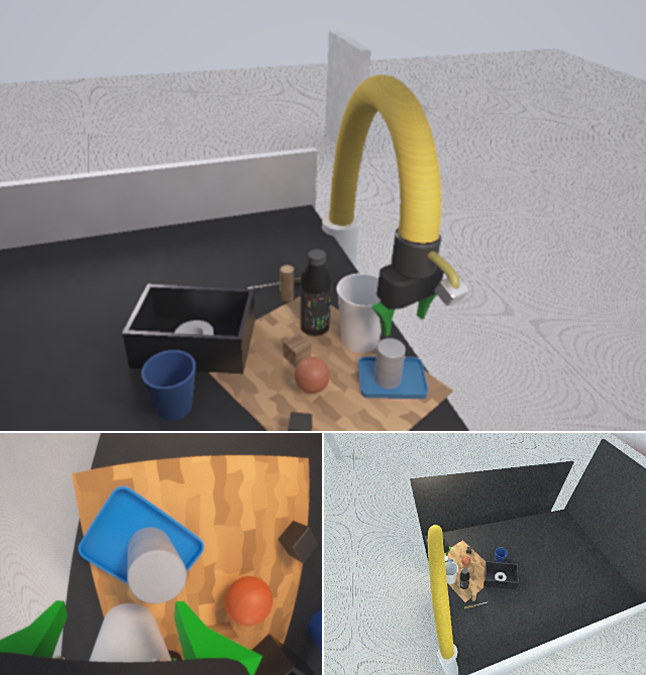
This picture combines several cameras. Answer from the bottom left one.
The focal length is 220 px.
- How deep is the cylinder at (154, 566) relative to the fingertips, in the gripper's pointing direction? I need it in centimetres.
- approximately 2.8 centimetres
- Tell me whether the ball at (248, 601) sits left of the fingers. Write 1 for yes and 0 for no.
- 0
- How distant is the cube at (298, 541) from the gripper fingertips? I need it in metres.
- approximately 0.203 metres
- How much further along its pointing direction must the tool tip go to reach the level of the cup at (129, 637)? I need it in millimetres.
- approximately 34 millimetres
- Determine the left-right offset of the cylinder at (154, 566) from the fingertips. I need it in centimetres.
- 2.4 centimetres to the right
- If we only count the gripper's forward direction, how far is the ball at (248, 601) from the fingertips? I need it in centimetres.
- approximately 5.5 centimetres
